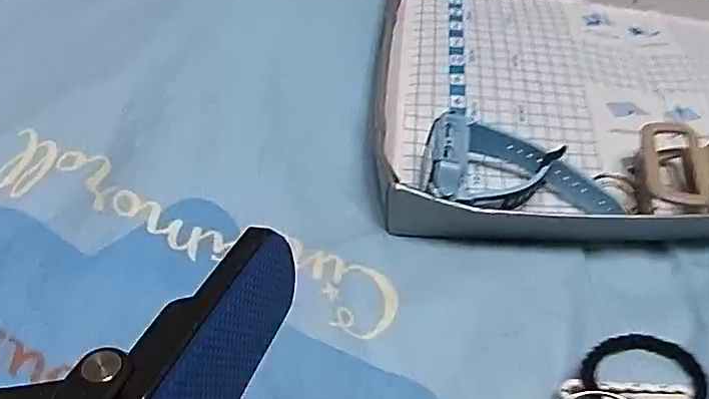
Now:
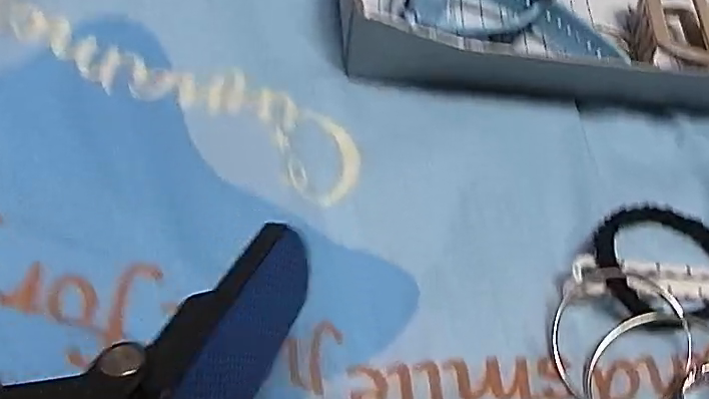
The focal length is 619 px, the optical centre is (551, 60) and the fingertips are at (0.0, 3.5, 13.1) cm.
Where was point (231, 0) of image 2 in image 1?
[288, 174]
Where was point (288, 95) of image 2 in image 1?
[337, 255]
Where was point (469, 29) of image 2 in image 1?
[483, 195]
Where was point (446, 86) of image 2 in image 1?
[470, 238]
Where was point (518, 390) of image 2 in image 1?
out of view
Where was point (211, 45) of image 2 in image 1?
[273, 212]
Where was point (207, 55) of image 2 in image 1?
[271, 223]
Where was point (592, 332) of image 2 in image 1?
out of view
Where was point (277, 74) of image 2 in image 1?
[328, 234]
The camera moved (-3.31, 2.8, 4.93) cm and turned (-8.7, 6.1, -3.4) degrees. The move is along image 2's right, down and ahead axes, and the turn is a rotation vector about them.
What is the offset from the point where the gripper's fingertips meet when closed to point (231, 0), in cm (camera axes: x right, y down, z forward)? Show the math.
Match in image 1: (288, 174)
Lens distortion: too large to triangulate
Depth ≈ 22.3 cm
Right of the camera ≈ -12.8 cm
Down from the camera ≈ -2.4 cm
Offset = (right, down, depth) − fingertips = (-12.8, -2.4, 22.3) − (0.0, 3.5, 13.1) = (-12.8, -5.9, 9.2) cm
Between the fingers? no
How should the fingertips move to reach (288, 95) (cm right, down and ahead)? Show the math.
Match in image 1: (337, 255)
Lens distortion: too large to triangulate
Depth ≈ 20.8 cm
Right of the camera ≈ -9.4 cm
Down from the camera ≈ 1.3 cm
Offset = (right, down, depth) − fingertips = (-9.4, 1.3, 20.8) − (0.0, 3.5, 13.1) = (-9.4, -2.2, 7.7) cm
Between the fingers? no
